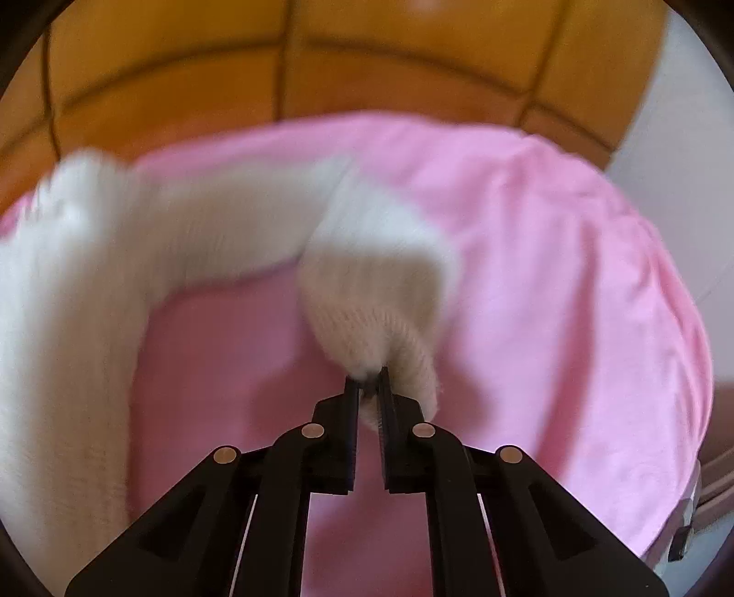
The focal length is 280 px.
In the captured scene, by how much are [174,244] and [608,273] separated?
480 mm

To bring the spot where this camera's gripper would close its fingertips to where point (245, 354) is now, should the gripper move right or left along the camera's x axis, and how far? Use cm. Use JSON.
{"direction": "left", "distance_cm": 7.0}

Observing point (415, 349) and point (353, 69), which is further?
point (353, 69)

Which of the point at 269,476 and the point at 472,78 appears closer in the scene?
the point at 269,476

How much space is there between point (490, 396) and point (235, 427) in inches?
6.21

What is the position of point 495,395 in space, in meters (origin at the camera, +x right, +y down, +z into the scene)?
(0.087, 0.060, 0.171)

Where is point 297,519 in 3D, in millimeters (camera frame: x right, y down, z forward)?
(-15, 46, 48)

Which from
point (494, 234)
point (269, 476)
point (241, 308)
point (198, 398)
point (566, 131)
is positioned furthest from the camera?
point (566, 131)

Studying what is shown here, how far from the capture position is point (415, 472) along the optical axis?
0.221ft

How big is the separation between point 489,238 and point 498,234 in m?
0.02

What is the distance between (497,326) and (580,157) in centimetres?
63.6

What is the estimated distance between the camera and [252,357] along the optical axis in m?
0.15

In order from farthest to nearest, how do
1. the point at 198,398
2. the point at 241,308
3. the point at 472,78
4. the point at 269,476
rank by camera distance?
the point at 472,78 → the point at 241,308 → the point at 198,398 → the point at 269,476

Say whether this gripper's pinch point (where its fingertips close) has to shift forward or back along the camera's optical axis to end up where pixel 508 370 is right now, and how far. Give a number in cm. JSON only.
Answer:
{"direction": "forward", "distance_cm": 5.6}

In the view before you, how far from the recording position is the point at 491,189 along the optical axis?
0.29 meters

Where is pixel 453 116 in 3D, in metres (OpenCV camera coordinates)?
(0.144, -0.317, 0.381)

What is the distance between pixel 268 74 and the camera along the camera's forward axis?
0.864ft

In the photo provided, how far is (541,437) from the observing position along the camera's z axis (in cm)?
15.5

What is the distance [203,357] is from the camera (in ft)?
0.47

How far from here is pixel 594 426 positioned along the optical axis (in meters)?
0.17

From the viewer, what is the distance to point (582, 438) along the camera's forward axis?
6.24 inches

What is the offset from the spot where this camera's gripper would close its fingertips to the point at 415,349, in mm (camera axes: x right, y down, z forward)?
(24, -15, 12)

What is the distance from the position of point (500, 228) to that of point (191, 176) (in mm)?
333

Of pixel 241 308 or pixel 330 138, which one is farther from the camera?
pixel 330 138

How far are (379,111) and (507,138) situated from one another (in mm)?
220

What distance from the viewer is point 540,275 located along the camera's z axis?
0.24 meters

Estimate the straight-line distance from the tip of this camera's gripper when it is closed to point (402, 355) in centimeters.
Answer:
2.2
